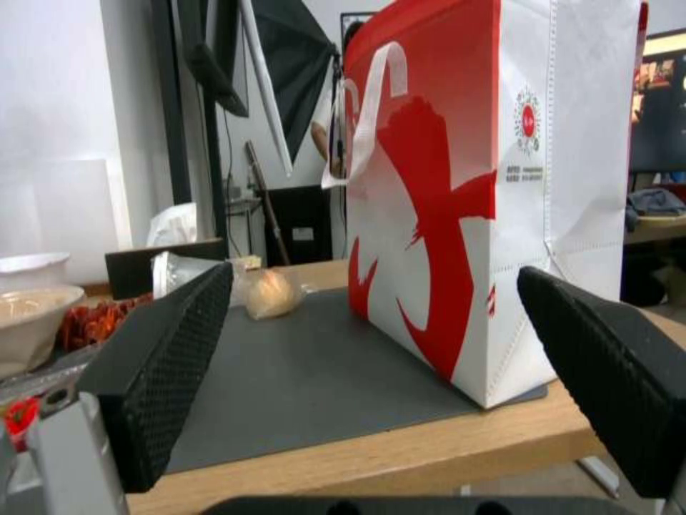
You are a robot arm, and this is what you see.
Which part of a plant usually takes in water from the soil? The roots
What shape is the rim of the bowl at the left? Round
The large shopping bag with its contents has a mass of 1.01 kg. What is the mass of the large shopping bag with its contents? 1.01 kg
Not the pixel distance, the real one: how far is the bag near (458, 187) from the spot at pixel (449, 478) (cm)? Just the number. 16.8
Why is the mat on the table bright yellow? The mat isn't bright yellow; it is dark grey.
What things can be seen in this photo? There is a red and white bag, a dark mat on a wooden table, bowls, a tissue box, a small wrapped item, a monitor and black gripper fingers.
